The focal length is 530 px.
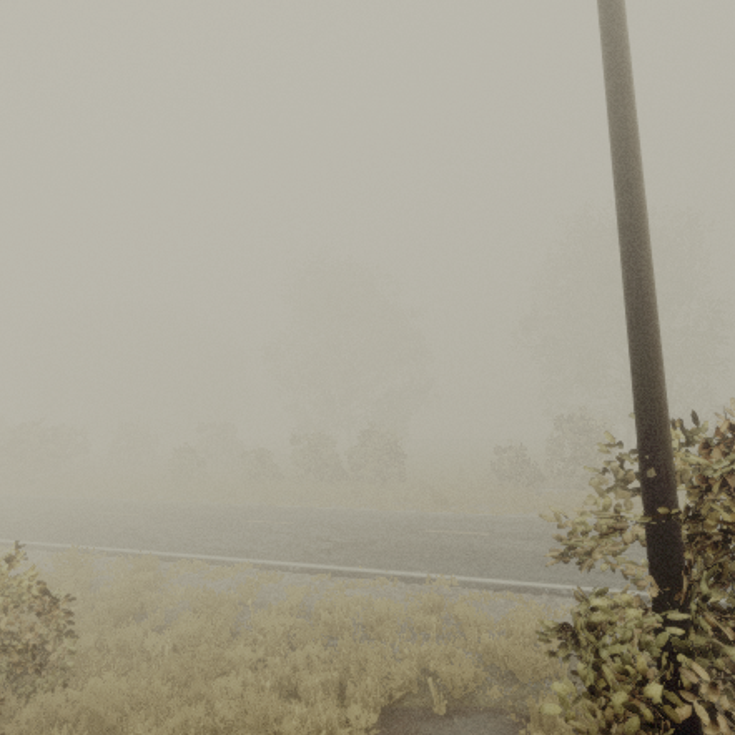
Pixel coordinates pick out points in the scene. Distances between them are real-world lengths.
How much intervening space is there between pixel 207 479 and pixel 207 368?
3274 centimetres

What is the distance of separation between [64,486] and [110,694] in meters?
24.4

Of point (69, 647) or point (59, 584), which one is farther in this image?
point (59, 584)

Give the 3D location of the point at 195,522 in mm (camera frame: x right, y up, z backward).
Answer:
(-5375, -4807, -16937)

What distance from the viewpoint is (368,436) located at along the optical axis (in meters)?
26.6

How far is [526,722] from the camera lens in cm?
675

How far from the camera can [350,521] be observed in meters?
16.8

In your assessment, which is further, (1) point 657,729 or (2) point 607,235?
(2) point 607,235

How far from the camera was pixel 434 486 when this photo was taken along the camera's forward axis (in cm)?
2465

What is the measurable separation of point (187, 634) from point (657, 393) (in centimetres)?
746

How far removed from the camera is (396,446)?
1041 inches

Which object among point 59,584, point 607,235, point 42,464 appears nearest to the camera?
point 59,584

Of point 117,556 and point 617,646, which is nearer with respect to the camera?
point 617,646

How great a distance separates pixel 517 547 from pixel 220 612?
7.21m

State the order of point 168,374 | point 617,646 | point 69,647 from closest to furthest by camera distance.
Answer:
point 617,646 < point 69,647 < point 168,374

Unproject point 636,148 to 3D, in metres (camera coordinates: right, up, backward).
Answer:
(2.45, 2.00, -4.74)

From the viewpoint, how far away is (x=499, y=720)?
681 centimetres

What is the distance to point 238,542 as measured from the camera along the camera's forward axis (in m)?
14.4

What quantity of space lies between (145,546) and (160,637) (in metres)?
6.82

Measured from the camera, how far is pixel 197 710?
610cm

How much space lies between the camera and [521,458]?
25.4 m
